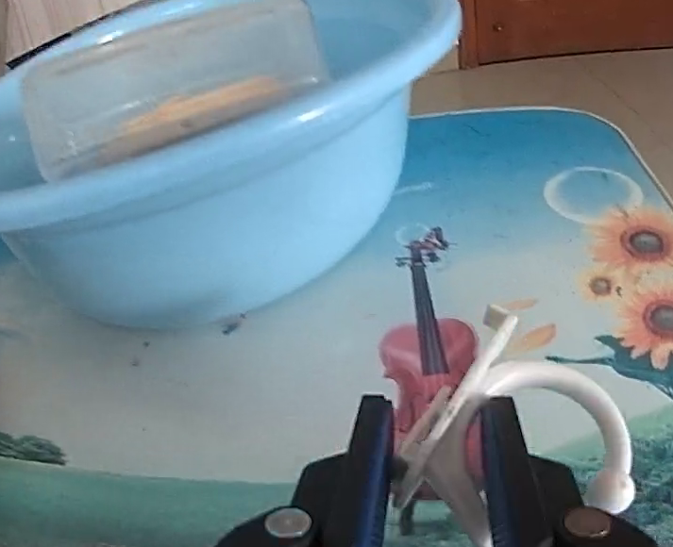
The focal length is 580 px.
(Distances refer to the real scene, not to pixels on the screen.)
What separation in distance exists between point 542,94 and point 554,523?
62.14 inches

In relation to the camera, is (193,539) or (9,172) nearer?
(193,539)

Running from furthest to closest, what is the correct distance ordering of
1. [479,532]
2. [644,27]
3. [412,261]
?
[644,27] > [412,261] > [479,532]

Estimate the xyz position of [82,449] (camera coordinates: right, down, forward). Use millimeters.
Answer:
(-98, 65, 197)

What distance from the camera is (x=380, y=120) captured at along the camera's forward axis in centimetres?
20.3

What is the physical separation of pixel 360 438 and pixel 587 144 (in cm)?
25.1

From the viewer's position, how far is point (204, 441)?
19.1 centimetres

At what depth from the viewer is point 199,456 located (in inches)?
7.36

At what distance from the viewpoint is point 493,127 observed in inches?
12.52

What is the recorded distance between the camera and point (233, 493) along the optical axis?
0.173m

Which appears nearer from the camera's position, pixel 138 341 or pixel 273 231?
pixel 273 231

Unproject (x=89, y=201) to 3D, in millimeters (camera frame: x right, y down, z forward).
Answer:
(-66, -18, 142)

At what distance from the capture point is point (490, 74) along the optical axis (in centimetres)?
159.8

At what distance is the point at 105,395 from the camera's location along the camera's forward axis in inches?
8.51

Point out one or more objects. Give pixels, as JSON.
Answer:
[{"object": "clear box", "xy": [181, 88]}, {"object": "white plastic hook", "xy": [597, 408]}]

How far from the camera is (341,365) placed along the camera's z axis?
0.207 m

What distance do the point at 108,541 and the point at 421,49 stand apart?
0.188m

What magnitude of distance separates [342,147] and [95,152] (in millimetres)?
80
